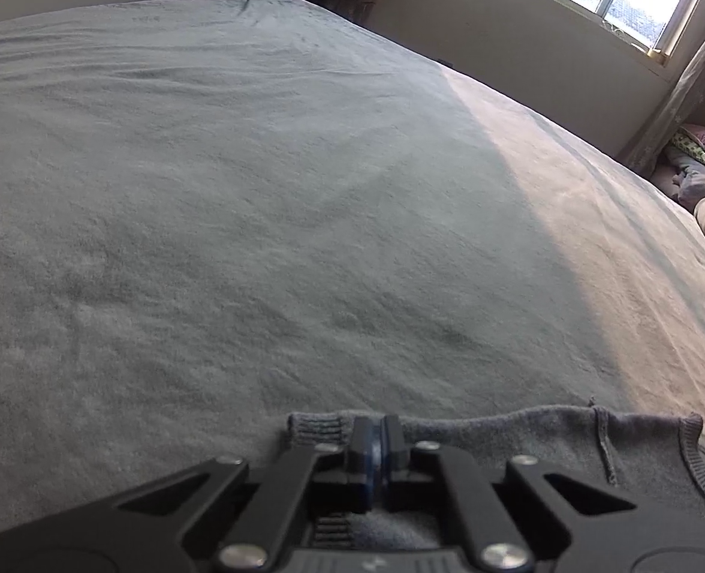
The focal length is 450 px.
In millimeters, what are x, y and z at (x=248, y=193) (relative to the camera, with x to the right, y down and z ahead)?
(-70, -63, 291)

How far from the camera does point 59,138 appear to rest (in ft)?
0.903

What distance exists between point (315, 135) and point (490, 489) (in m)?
0.378

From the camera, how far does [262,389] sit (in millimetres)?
181

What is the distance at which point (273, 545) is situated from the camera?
0.193 ft

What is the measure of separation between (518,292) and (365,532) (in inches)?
8.96

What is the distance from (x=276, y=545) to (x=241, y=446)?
106mm

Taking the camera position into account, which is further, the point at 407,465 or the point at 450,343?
the point at 450,343

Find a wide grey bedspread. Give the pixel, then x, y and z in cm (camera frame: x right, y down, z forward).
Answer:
(259, 185), at (-6.5, -7.0, 30.3)

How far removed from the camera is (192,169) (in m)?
0.293

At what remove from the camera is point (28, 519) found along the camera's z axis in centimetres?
10.5

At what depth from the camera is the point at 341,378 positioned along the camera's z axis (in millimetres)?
201

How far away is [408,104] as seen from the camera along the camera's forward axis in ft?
2.062

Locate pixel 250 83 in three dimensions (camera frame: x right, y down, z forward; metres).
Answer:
(-0.121, -0.240, 0.481)

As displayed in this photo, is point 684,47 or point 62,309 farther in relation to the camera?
point 684,47

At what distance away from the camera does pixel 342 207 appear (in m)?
0.317

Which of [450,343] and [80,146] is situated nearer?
[450,343]

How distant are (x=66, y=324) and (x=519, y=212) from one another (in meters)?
0.422
